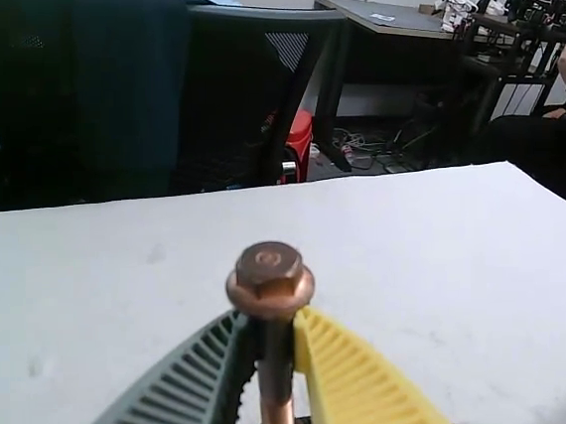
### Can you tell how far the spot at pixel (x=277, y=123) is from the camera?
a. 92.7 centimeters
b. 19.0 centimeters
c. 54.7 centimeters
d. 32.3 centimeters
a

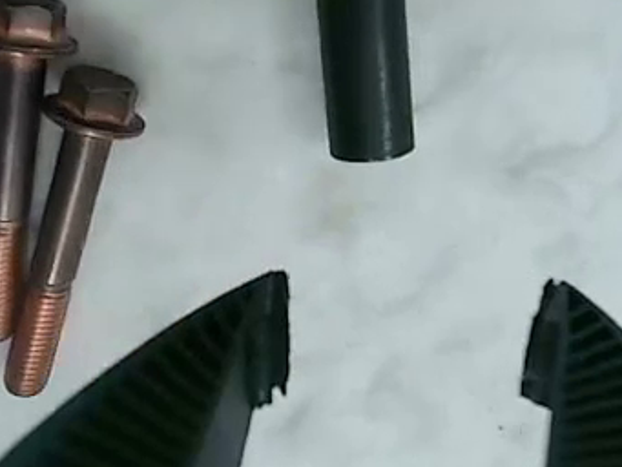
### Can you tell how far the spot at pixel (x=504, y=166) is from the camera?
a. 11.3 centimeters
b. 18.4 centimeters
b

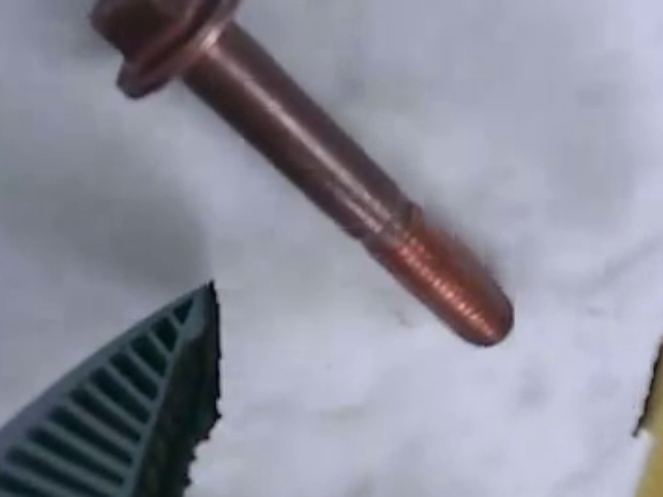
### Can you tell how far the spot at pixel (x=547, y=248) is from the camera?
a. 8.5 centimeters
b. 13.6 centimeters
b

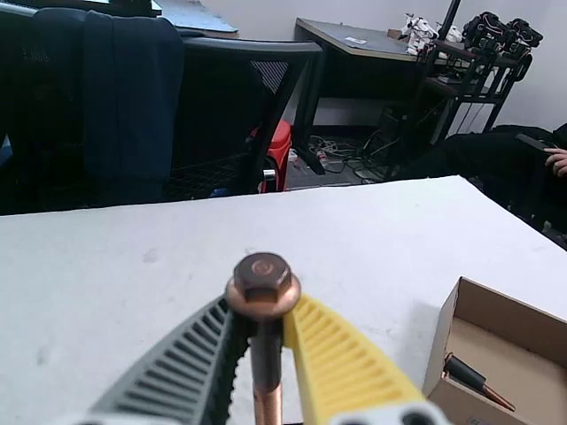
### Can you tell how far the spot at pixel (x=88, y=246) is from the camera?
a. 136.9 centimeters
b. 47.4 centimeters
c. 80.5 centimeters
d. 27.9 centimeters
b

